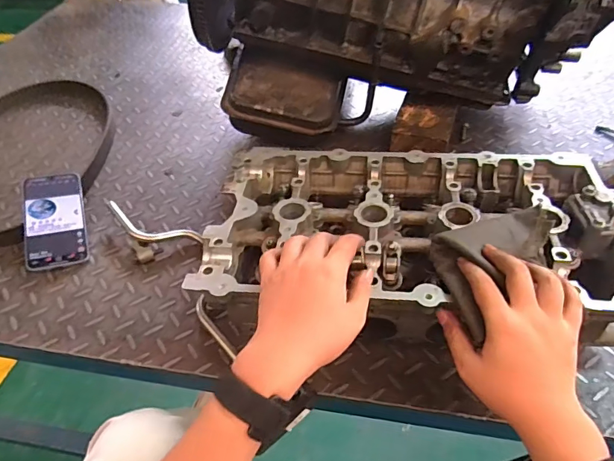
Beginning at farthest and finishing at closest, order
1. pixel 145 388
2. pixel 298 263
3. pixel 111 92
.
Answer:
pixel 145 388 → pixel 111 92 → pixel 298 263

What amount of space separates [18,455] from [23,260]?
71.9 centimetres

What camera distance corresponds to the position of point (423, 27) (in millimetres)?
669

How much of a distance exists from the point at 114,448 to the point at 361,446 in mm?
775

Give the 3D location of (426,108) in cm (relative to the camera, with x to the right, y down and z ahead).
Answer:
(21.3, -21.7, 78.9)

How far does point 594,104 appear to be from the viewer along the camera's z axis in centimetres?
79.5

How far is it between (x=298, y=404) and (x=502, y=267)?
214 mm

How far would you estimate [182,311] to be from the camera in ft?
1.884

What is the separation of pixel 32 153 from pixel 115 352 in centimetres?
45.2

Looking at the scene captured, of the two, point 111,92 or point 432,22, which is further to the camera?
point 111,92

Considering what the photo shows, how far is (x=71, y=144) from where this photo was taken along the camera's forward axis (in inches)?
32.28

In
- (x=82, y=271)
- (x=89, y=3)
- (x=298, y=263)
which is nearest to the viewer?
(x=298, y=263)

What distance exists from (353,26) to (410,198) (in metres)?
0.299

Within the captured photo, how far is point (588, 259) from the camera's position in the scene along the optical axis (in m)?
0.467

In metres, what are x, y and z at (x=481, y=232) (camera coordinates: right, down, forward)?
(0.179, 0.002, 0.455)

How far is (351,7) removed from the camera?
26.10 inches

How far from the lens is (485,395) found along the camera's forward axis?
1.182 feet

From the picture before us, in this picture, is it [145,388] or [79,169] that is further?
[145,388]

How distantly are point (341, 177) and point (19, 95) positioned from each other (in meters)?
0.714

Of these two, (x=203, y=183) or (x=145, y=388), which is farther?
(x=145, y=388)

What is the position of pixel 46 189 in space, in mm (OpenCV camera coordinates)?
(-378, -59, 665)

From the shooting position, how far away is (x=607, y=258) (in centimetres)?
45.0

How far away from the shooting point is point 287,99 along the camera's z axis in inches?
29.68
